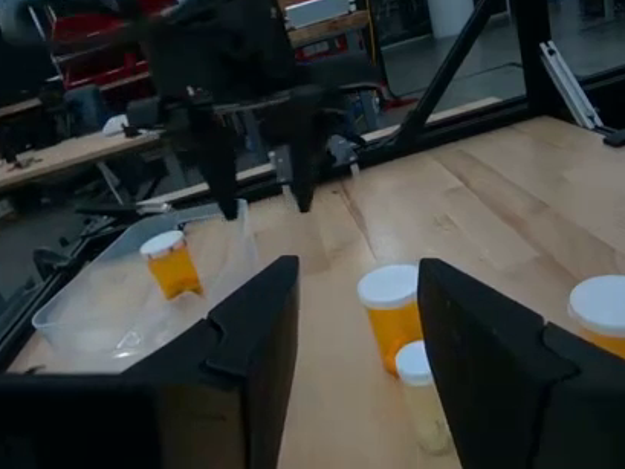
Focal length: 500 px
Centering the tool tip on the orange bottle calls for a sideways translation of 1.4 inches to the right.
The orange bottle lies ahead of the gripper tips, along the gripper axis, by 7.0 inches.
